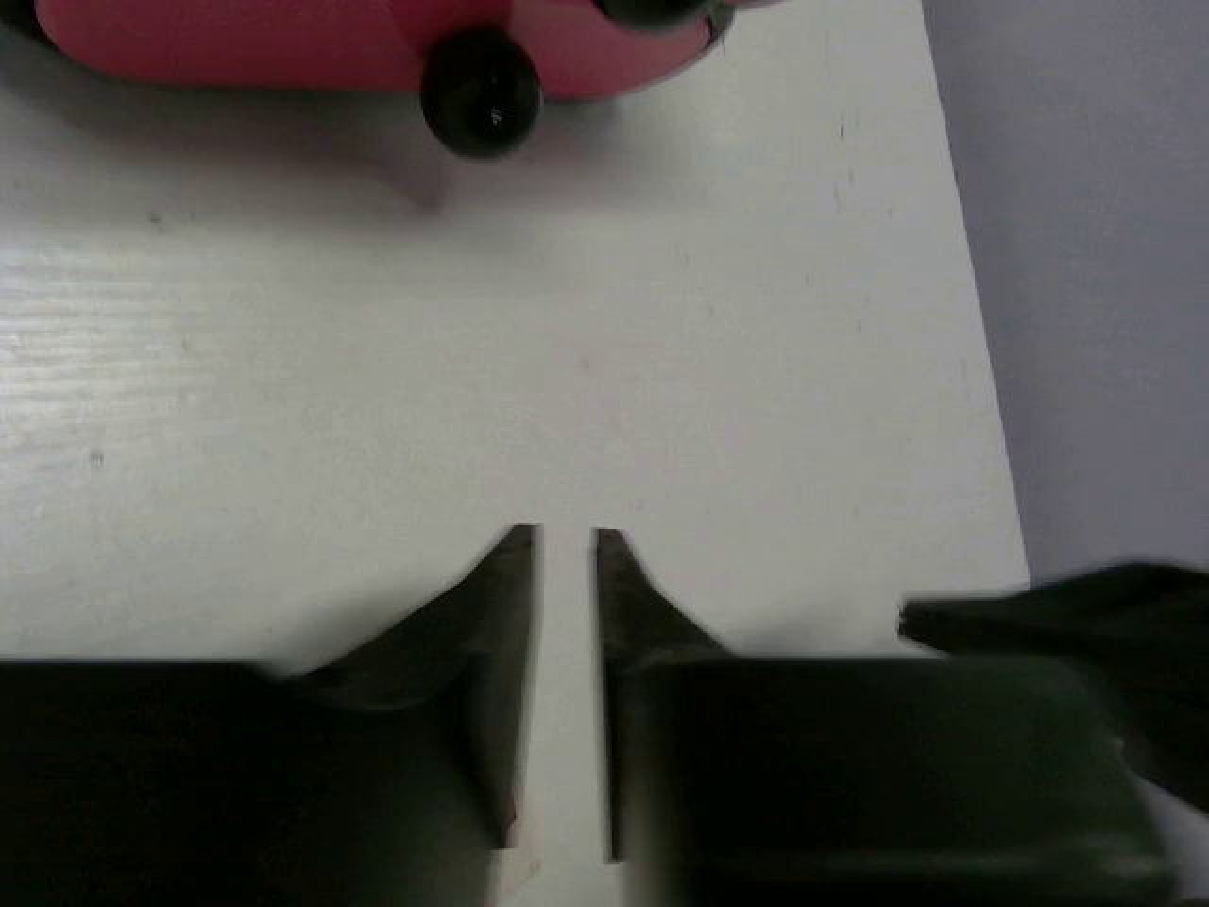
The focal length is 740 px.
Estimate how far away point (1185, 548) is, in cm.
50.0
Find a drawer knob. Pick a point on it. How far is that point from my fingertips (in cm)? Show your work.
Where the fingertips would meet: pixel (563, 544), depth ≈ 14.9 cm
Drawer knob: pixel (478, 104), depth ≈ 17.8 cm
Ahead = object depth - fingertip depth = 17.8 - 14.9 = 2.9 cm
Right of the fingertips ≈ -2.2 cm
Down from the fingertips ≈ -10.2 cm
Total distance = √(ahead² + right² + down²) = √(2.9² + (-2.2)² + (-10.2)²) = 10.8 cm
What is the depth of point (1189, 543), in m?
0.498
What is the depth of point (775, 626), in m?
0.310
